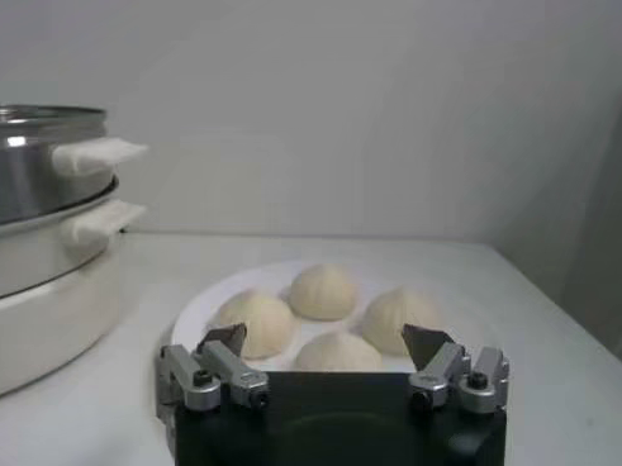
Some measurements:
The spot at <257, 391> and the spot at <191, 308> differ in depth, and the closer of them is the spot at <257, 391>.
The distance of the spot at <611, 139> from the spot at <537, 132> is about 0.125 m.
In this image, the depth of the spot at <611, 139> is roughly 0.682 m.
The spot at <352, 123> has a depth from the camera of 0.661 m.
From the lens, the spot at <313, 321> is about 0.475 m away.
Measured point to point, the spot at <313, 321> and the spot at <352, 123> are 0.338 m apart.
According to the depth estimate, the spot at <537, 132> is 0.675 m from the camera.
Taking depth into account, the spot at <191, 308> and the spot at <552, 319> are 0.436 m apart.
